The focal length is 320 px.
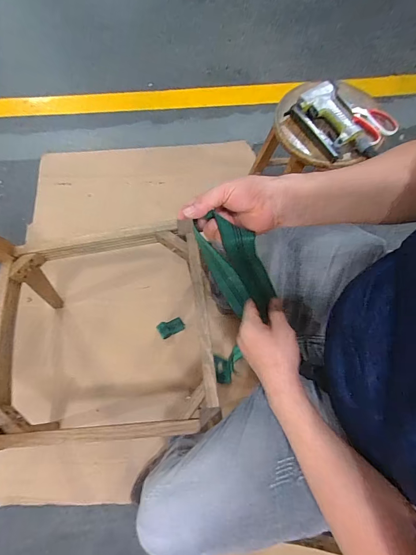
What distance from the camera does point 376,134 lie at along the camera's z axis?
80.9 centimetres

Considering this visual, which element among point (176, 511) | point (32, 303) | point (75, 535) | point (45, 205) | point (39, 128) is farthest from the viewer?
point (39, 128)

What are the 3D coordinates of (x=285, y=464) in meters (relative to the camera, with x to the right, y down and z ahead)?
(0.107, 0.261, 0.457)

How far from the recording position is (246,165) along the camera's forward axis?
4.318 ft

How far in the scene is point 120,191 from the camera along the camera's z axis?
1.271m

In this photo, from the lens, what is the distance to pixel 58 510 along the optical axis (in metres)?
0.929

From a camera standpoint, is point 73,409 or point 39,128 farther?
point 39,128

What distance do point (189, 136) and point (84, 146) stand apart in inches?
18.13

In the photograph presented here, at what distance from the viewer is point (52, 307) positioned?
1092 mm

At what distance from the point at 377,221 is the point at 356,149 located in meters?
0.425

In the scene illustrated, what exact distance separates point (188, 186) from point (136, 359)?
709mm

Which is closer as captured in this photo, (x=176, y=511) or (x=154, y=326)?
(x=176, y=511)

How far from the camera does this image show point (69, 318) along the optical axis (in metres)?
1.095

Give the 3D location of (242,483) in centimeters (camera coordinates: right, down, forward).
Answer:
(4.7, 28.8, 45.4)

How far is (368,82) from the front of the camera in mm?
1379

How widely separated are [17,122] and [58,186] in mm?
445

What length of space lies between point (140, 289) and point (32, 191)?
730 mm

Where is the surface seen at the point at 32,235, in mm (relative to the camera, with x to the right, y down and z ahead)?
(-682, -166, 1209)

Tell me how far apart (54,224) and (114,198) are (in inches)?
10.23

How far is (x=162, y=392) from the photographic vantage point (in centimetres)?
102.4

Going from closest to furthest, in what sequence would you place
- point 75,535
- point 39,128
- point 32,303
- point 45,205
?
1. point 75,535
2. point 32,303
3. point 45,205
4. point 39,128

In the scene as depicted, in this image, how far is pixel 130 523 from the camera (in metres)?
0.909

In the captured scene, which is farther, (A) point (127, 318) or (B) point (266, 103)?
(B) point (266, 103)
